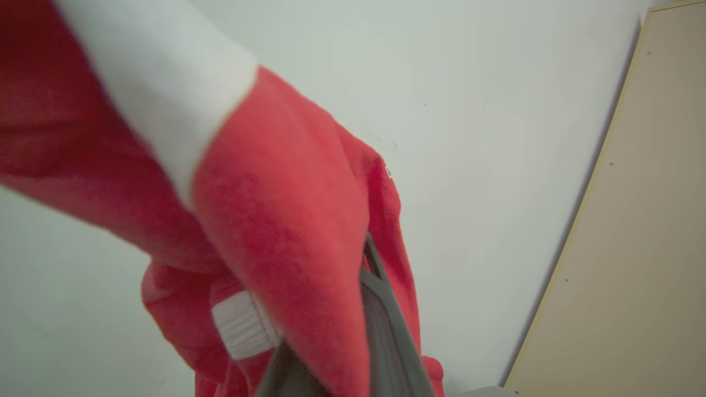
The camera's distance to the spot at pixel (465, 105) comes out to 49.1 centimeters.
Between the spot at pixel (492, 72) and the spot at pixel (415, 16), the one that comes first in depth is the spot at pixel (415, 16).
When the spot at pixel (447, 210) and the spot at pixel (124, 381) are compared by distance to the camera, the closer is the spot at pixel (124, 381).
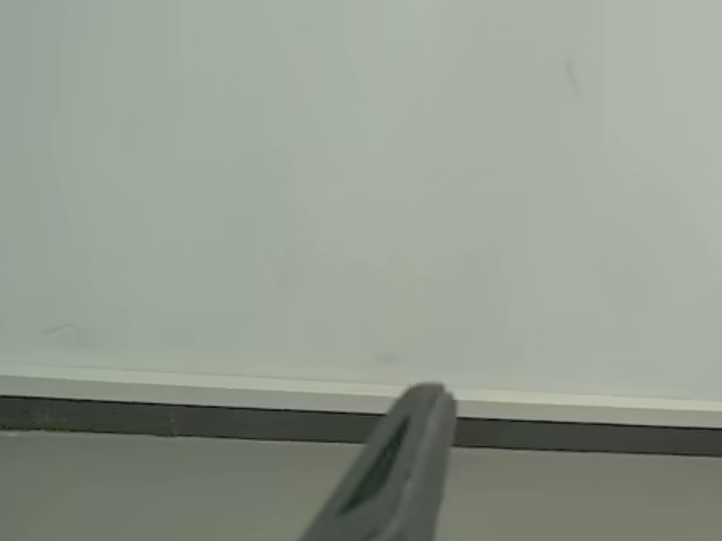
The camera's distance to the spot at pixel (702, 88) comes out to 54.4 centimeters.
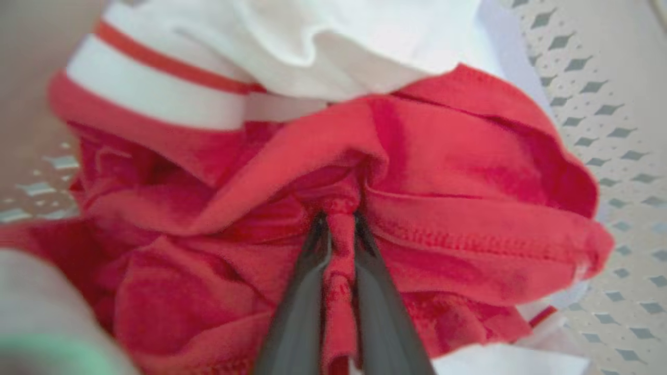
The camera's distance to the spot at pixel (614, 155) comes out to 11.1 centimeters.
